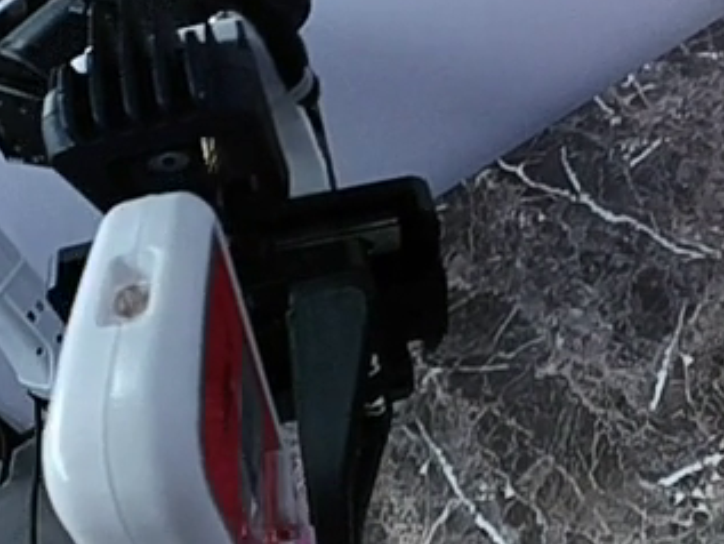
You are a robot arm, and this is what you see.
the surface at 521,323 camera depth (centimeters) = 57.3
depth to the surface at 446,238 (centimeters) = 70.5
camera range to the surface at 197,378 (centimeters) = 8.3
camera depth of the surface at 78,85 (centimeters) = 11.6
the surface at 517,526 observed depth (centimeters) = 44.1
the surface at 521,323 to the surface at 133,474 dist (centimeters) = 51.9
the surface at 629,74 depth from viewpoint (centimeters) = 79.9
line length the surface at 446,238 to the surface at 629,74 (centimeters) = 29.8
